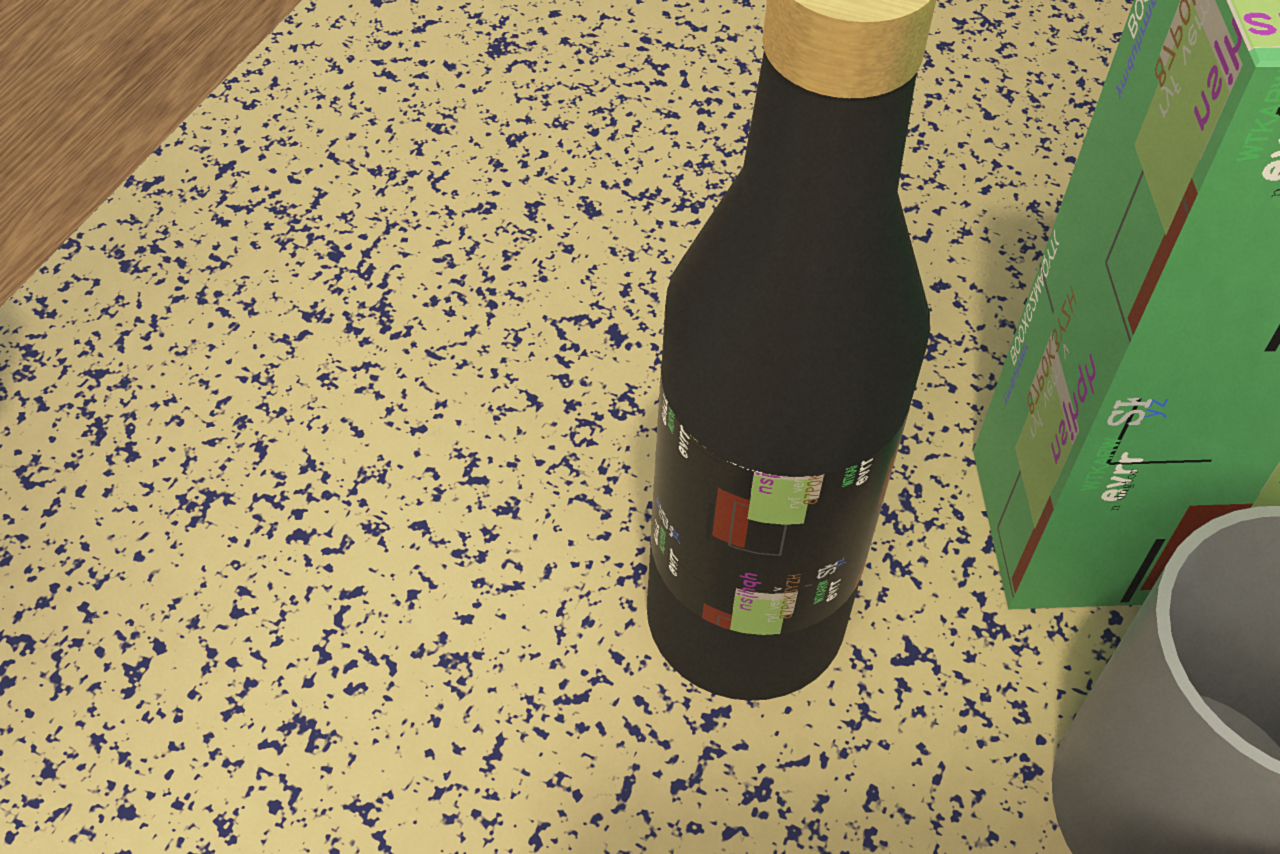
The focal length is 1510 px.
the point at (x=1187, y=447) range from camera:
15.3 inches.
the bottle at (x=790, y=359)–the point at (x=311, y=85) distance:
13.1 inches.
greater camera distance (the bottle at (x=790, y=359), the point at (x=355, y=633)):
The point at (x=355, y=633).
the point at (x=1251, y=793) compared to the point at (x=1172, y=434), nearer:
The point at (x=1251, y=793).
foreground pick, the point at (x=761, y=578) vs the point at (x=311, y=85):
The point at (x=761, y=578).
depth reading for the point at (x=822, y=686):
17.3 inches.
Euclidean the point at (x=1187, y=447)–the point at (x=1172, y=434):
0.3 inches.
